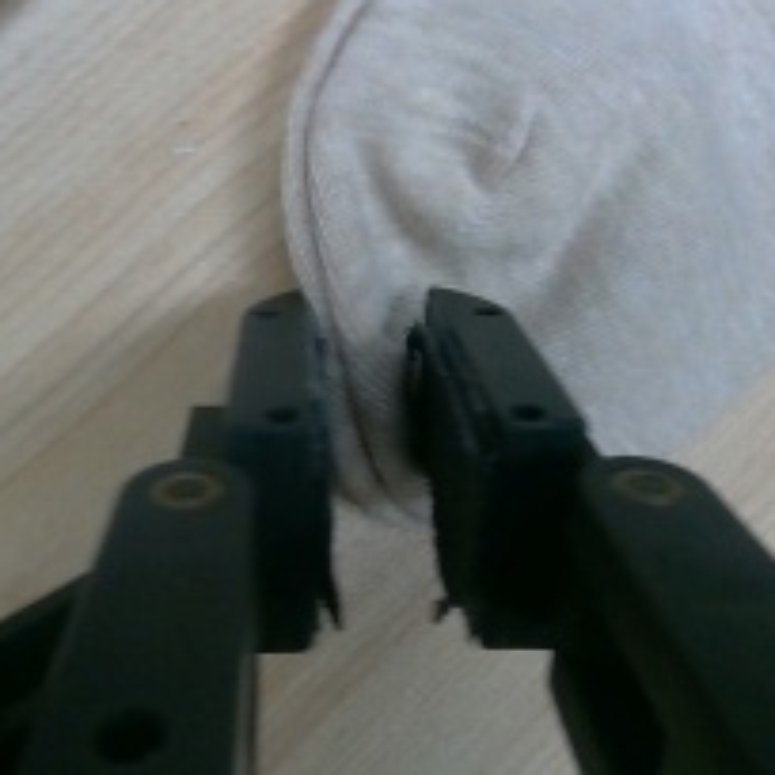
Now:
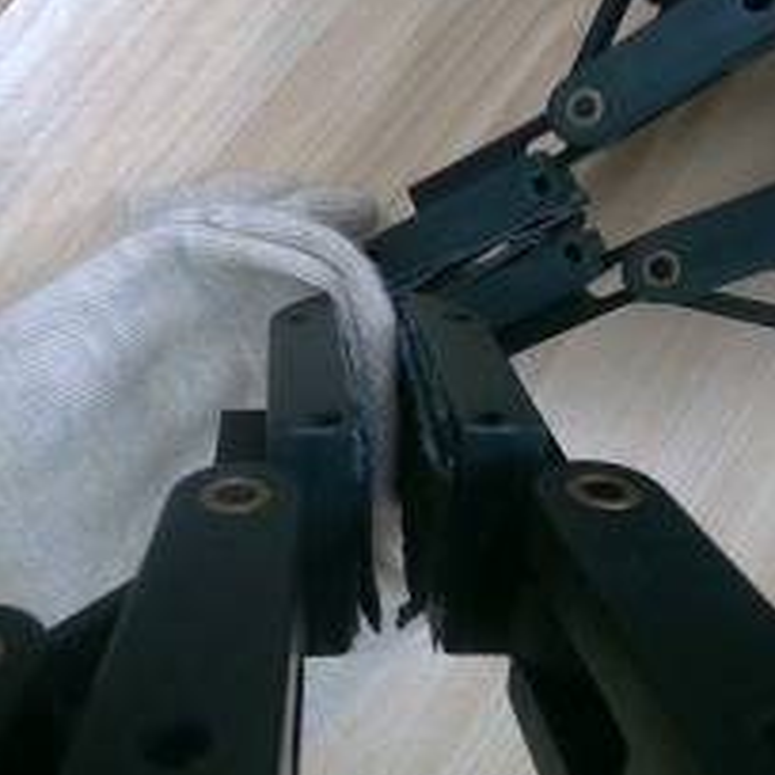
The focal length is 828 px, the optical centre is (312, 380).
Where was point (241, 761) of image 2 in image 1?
on the gripper
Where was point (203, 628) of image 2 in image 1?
on the gripper
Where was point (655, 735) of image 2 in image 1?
on the gripper
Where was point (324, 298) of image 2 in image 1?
moved
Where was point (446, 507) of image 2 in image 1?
on the gripper
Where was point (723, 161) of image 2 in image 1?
out of view
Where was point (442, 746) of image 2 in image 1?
out of view
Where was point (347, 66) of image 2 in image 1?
out of view
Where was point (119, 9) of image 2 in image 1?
out of view
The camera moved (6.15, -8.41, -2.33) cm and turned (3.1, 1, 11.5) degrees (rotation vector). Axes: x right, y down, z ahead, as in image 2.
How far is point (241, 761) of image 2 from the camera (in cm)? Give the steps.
Same point in image 1: it moves with the camera, so can't triangulate
Estimated depth: about 4.9 cm
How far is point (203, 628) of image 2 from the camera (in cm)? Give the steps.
Same point in image 1: it moves with the camera, so can't triangulate
Estimated depth: about 6.0 cm
